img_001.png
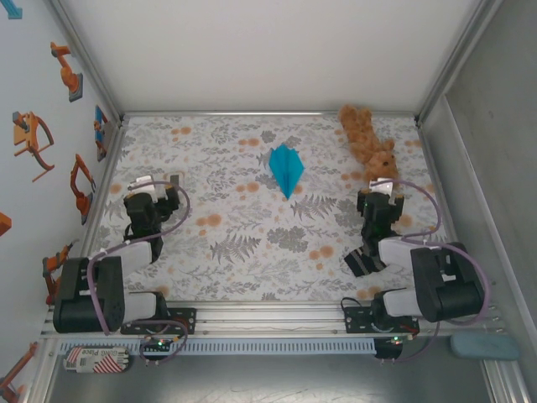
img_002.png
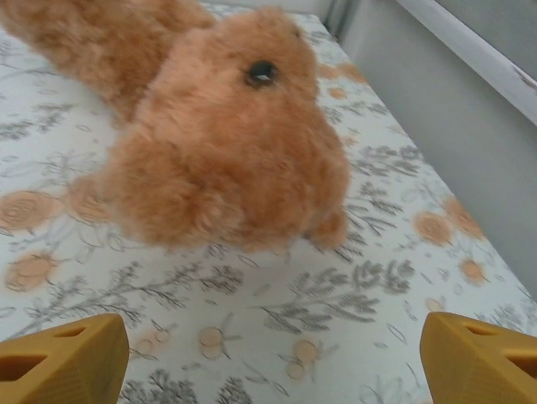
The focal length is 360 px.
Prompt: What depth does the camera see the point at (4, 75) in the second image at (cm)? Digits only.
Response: 25.8

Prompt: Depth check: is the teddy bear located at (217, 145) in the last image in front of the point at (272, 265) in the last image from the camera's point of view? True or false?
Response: True

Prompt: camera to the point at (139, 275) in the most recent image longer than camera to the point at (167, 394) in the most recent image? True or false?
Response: True

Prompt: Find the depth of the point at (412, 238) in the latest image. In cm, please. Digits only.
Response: 25.2

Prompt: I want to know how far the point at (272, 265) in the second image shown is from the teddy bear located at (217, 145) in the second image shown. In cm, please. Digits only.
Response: 8.9

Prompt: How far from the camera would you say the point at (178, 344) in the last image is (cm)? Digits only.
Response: 17.0

